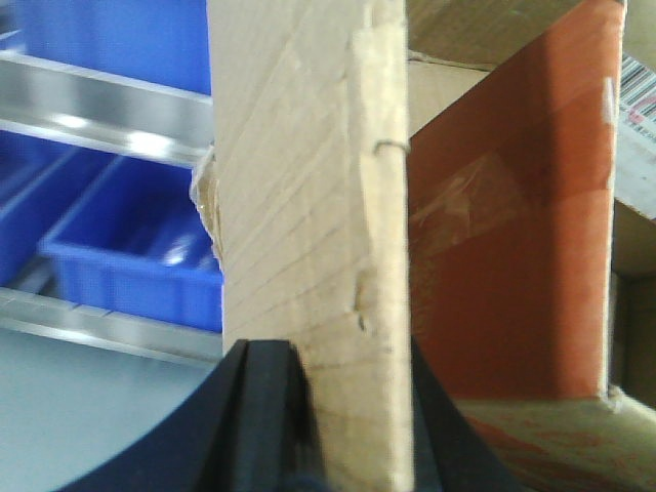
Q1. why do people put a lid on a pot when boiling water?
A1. The lid traps heat and steam, so the water boils faster.

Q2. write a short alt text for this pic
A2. Close-up wrist-camera view of tan and reddish-brown cardboard, with blurry blue bins on metal shelving behind.

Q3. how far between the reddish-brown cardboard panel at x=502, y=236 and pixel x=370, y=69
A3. 13.0cm

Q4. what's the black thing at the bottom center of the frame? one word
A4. Gripper

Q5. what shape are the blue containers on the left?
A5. They look rectangular with straight sides.

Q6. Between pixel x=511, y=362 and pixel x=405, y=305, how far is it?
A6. 10.8cm

